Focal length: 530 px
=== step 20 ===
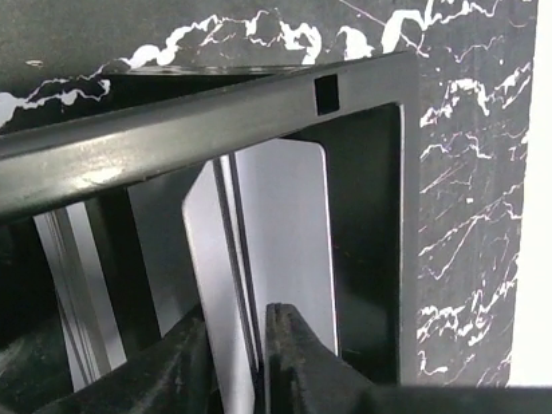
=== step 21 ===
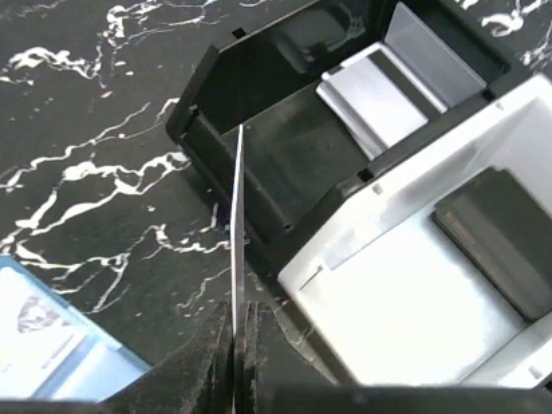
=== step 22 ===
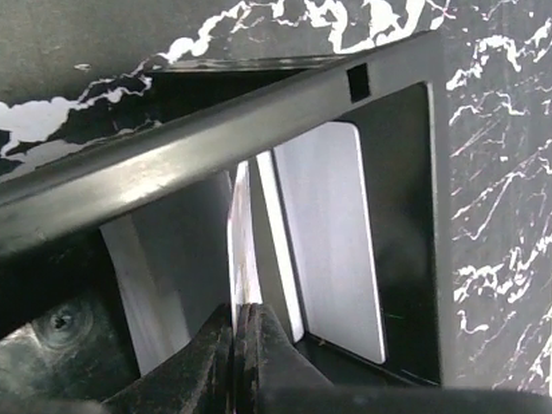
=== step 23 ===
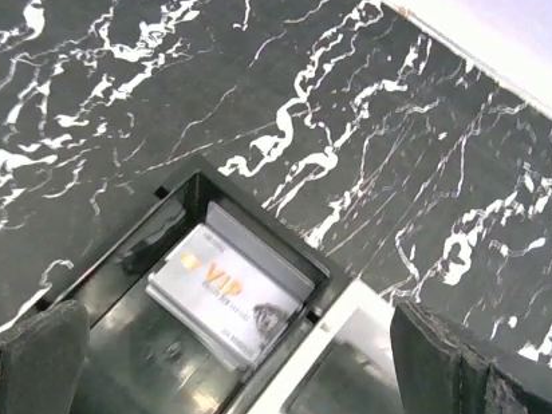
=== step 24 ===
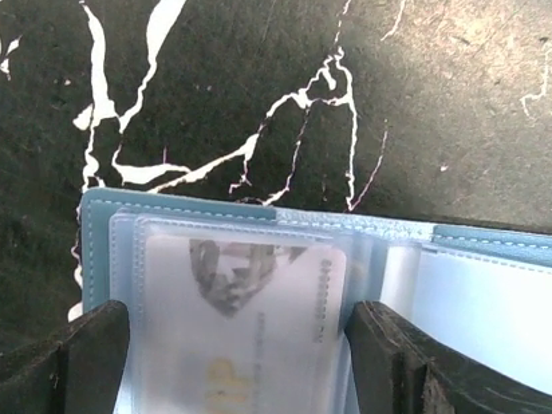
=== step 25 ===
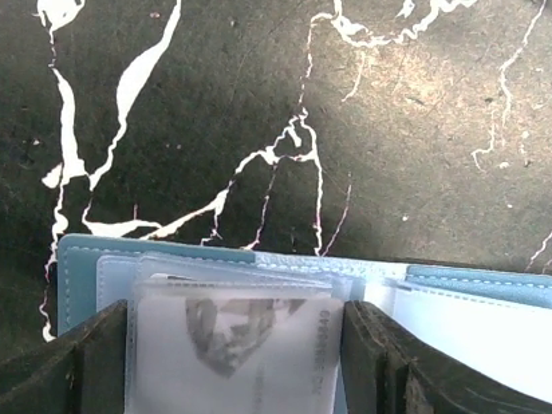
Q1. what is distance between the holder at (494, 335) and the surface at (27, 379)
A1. about 4.5 in

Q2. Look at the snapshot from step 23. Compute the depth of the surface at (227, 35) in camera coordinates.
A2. about 18.2 in

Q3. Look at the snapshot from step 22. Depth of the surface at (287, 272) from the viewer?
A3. about 7.5 in

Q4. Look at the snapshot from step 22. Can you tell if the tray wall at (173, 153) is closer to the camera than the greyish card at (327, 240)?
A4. yes

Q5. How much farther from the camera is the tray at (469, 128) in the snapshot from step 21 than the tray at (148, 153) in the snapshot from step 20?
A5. 8.3 in

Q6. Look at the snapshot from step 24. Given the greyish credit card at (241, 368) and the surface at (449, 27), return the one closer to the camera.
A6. the surface at (449, 27)

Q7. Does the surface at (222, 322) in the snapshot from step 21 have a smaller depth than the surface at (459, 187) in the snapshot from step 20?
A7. yes

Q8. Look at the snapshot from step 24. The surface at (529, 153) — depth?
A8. about 5.4 in

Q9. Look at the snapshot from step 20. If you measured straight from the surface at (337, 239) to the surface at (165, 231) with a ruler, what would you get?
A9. about 1.9 in

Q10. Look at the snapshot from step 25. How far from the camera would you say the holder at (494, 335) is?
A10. about 5.5 in

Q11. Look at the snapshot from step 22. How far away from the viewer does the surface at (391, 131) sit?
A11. about 5.5 in

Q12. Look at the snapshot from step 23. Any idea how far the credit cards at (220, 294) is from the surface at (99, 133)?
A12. about 6.3 in

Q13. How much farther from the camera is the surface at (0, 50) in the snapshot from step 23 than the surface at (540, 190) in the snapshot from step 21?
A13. 3.7 in

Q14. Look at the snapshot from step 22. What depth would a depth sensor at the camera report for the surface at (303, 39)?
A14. about 8.1 in

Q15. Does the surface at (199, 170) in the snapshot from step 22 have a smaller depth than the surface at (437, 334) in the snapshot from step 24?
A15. yes

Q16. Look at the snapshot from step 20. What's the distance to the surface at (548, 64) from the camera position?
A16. about 15.0 in

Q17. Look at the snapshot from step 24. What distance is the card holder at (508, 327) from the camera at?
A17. about 5.6 in

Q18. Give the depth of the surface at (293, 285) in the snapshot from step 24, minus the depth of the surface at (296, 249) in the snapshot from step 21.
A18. -5.5 in

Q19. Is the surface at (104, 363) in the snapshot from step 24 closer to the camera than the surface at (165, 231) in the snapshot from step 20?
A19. yes

